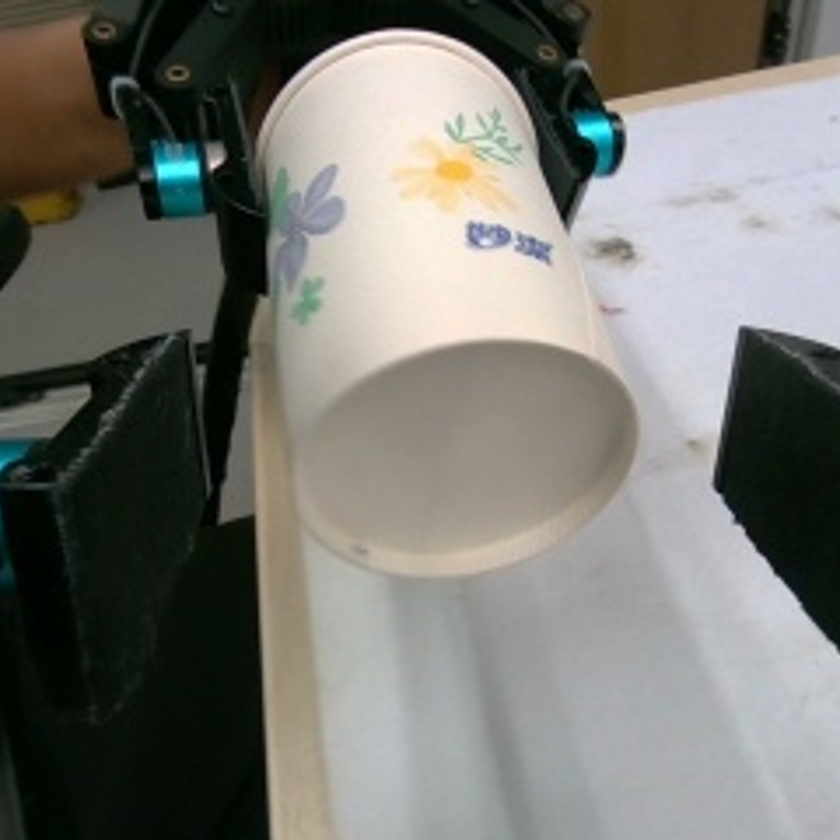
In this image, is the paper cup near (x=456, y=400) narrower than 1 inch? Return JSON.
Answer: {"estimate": false}
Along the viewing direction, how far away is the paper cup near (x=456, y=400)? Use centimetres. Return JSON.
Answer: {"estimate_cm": 10.7}
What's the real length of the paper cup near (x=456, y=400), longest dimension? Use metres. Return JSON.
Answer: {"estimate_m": 0.100}
